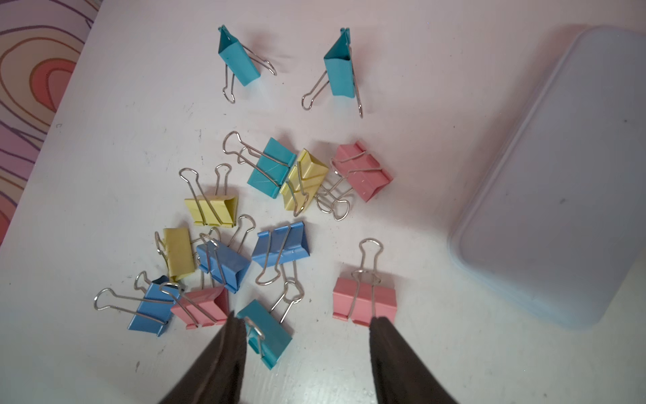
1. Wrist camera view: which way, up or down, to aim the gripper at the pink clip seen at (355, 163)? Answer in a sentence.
Head up to aim at the pink clip seen at (355, 163).
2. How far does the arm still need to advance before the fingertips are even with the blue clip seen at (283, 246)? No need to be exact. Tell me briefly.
About 11 cm, forward only.
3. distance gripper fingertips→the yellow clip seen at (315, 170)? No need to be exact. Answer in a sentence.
It measures 15 cm.
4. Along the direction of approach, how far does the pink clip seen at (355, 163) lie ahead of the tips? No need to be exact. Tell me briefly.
14 cm in the pointing direction.
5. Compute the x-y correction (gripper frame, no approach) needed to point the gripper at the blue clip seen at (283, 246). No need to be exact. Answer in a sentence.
The alignment correction needed for the blue clip seen at (283, 246) in the gripper's frame is 3 cm to the left and 4 cm down.
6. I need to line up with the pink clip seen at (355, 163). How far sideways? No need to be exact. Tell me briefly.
Around 4 cm to the right.
